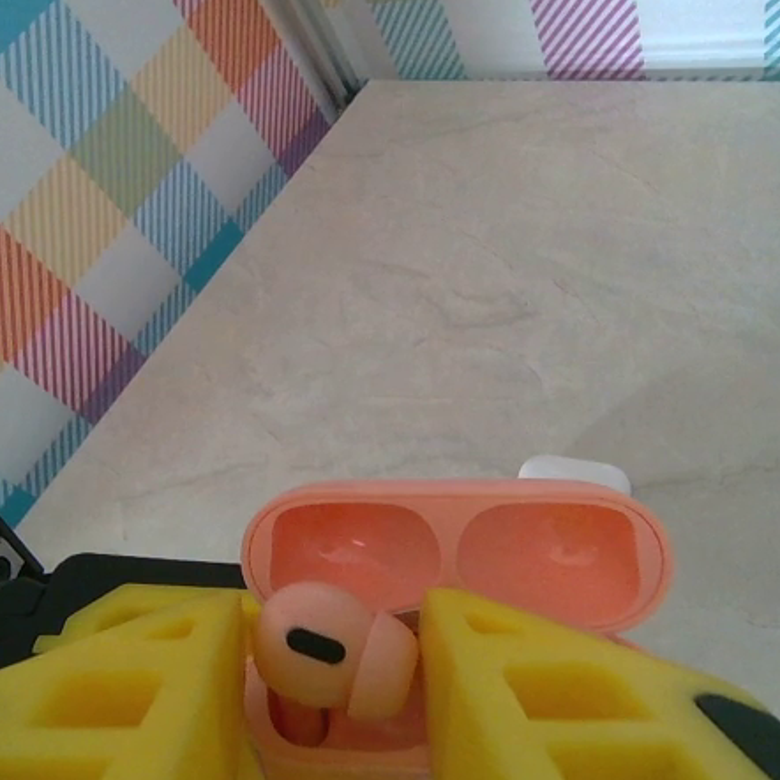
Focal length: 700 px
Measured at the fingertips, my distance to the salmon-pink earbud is 0.3 inches.
